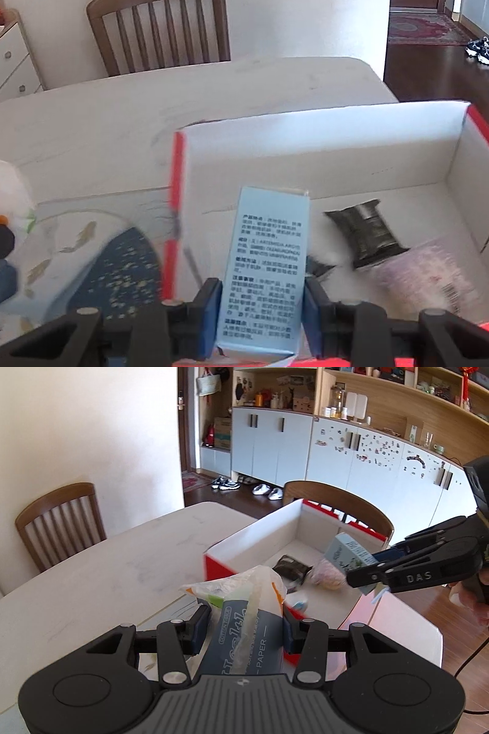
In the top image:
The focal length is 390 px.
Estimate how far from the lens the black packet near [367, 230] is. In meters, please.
Around 0.336 meters
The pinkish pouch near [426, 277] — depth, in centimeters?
Around 28.0 centimeters
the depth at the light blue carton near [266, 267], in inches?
Around 5.4 inches
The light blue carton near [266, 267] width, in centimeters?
Around 2.8 centimeters
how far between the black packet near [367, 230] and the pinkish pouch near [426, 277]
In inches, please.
Around 2.9 inches
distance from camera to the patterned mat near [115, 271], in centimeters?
Around 36.4 centimeters
